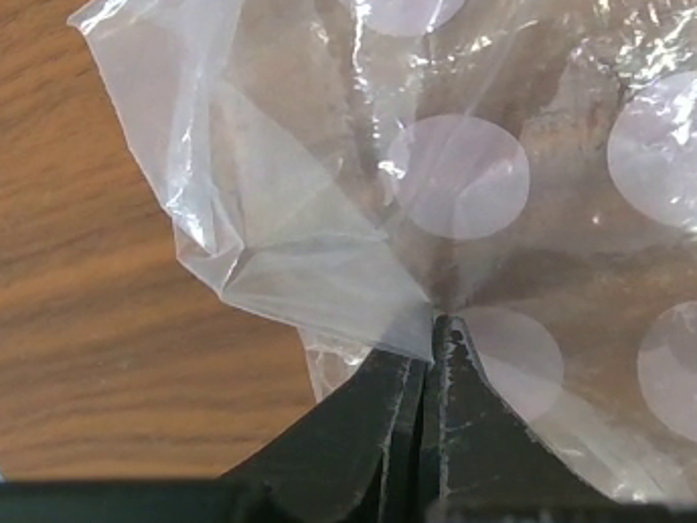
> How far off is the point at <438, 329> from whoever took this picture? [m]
0.134 m from the camera.
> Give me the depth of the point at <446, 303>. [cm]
Maybe 14.7 cm.
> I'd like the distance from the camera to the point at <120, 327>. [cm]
Around 19.4 cm.
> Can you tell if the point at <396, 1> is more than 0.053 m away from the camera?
yep
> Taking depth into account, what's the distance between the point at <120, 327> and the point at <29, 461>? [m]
approx 0.065 m
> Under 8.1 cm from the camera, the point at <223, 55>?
nope
